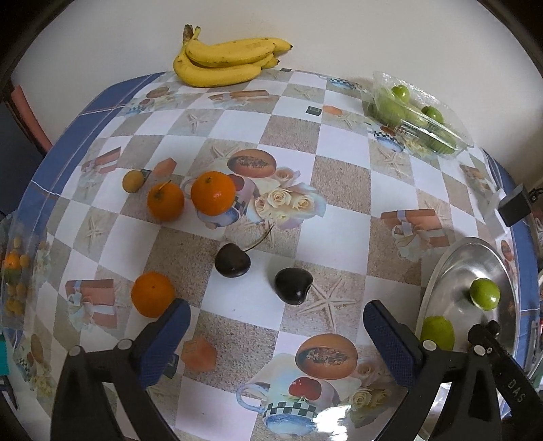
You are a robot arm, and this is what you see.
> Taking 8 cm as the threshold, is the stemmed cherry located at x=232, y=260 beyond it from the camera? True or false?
True
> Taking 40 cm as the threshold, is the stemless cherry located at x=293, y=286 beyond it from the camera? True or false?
False
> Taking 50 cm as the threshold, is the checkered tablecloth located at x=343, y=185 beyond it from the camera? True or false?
False
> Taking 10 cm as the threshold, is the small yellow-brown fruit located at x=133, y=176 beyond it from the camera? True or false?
True
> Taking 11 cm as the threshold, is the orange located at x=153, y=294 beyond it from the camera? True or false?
True
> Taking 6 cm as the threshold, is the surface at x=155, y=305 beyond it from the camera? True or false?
True
